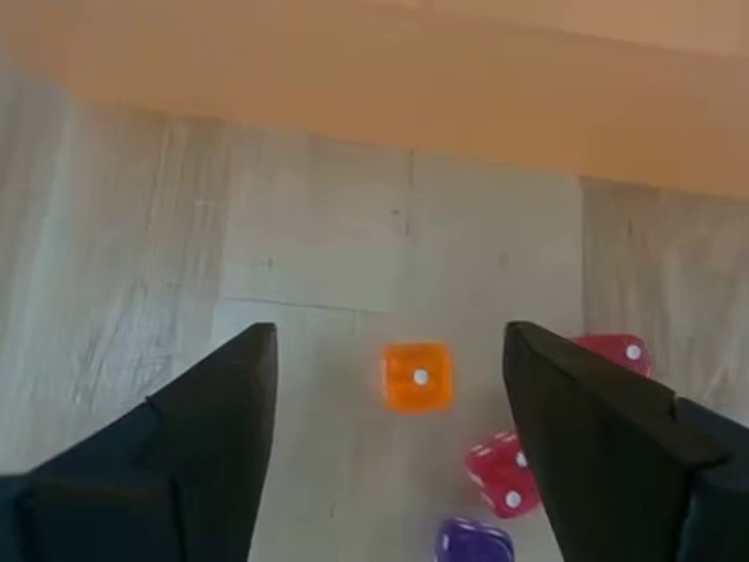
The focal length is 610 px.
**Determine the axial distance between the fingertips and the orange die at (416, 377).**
0.5 inches.

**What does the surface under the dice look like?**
It has a pale, streaky wood-grain look with thin dark seam lines.

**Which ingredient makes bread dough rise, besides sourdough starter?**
Yeast

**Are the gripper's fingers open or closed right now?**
They're open.

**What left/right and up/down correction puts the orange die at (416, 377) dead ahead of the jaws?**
Right by 0.2 inches; down by 0.7 inches.

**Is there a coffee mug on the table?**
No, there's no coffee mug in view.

